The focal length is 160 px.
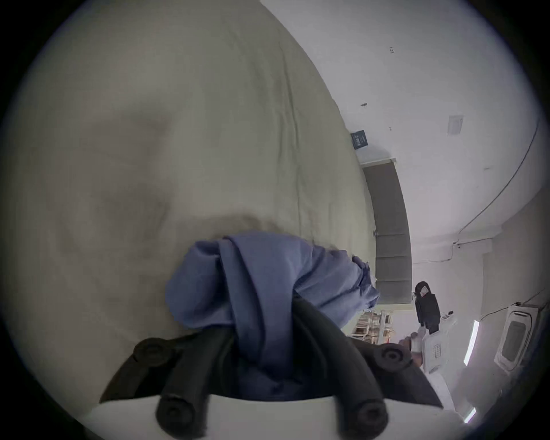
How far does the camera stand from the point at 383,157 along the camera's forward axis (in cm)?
118.2

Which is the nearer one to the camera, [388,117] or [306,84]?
[306,84]

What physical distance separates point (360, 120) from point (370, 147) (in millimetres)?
306

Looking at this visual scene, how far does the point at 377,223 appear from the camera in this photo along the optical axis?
1.039m

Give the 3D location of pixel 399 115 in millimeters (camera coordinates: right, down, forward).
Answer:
(854, -731, 746)

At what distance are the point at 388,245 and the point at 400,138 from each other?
0.851m

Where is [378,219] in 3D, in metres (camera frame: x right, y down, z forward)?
(0.757, -0.011, 1.040)

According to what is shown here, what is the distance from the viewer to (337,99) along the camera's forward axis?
2.573 ft

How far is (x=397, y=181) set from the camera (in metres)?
1.044

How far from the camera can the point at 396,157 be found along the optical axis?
113.3cm

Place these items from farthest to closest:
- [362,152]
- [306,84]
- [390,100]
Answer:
[362,152] → [390,100] → [306,84]

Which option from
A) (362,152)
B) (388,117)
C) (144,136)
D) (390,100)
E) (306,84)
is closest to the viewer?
(144,136)

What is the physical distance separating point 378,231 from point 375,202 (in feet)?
0.785

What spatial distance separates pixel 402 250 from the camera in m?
0.878

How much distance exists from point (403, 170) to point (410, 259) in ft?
3.148

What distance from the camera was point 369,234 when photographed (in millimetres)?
816

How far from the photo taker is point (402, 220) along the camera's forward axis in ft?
3.082

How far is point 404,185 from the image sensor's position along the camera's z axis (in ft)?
4.842

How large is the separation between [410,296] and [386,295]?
177 millimetres

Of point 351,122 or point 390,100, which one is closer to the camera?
point 390,100

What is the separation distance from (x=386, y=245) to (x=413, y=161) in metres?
0.926

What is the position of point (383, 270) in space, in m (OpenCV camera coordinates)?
(0.729, 0.333, 0.904)

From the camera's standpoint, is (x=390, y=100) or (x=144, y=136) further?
(x=390, y=100)
